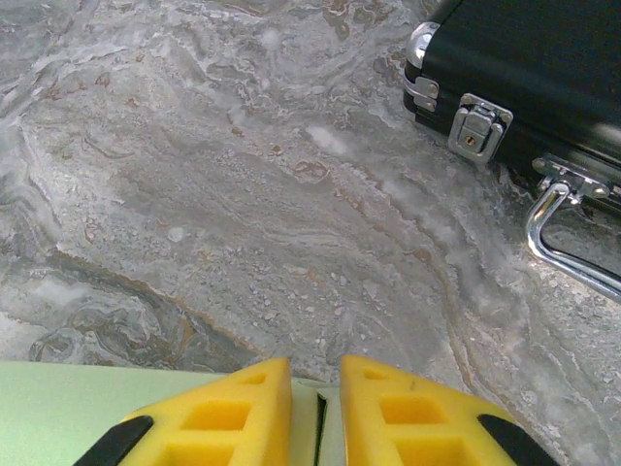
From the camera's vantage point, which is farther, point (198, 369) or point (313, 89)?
point (313, 89)

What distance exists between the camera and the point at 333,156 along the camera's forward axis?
0.800ft

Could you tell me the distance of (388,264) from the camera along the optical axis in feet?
0.690

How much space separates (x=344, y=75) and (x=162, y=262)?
0.178 m

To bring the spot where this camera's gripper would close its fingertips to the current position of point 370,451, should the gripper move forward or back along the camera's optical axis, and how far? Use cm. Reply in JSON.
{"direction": "back", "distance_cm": 3.7}

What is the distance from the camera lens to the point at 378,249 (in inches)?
8.45

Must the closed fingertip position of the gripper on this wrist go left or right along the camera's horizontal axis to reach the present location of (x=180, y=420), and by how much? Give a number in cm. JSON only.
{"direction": "left", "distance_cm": 2.3}

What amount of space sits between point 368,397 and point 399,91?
0.753 ft

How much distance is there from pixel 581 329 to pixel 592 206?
6.5 centimetres

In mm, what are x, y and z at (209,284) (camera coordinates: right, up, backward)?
(-60, -30, -223)

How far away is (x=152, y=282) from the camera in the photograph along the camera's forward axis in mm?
229

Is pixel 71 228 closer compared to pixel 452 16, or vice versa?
pixel 452 16

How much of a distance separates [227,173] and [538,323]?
19.9cm

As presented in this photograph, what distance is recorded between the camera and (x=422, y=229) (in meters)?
0.215

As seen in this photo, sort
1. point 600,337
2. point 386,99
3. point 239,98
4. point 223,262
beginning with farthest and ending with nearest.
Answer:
1. point 239,98
2. point 386,99
3. point 223,262
4. point 600,337

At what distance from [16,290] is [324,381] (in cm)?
20.7

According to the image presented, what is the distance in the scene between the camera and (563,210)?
0.206 metres

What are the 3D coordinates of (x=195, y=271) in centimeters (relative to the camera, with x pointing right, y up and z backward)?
(-7.0, -2.3, -22.8)

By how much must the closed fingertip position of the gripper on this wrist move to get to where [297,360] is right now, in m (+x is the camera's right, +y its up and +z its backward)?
(-0.009, -0.031, -0.105)

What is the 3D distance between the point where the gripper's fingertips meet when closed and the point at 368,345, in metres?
0.108

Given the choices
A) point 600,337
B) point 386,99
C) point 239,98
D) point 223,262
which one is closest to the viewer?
point 600,337

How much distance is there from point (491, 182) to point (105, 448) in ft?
0.724

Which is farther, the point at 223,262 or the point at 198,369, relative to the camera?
the point at 223,262

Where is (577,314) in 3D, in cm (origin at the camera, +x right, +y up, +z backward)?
(13.1, -4.0, -18.5)

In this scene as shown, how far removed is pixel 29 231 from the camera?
0.260 metres

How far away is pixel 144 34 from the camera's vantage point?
12.73 inches

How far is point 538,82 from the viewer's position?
6.60 inches
